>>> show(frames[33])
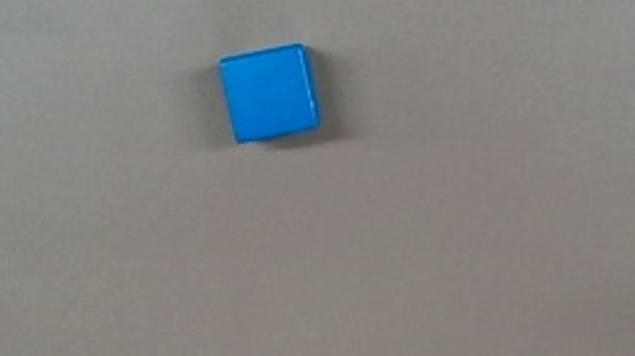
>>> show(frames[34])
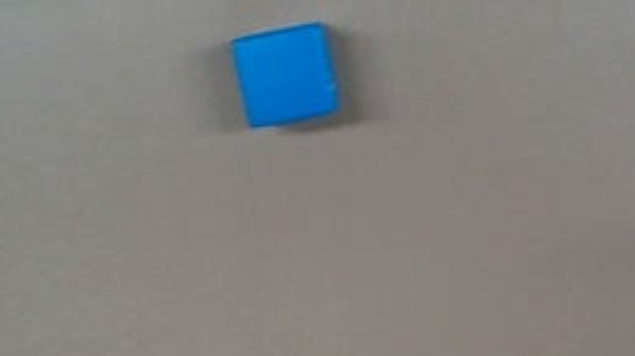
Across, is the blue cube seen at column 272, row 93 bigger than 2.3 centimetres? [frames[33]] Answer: Yes.
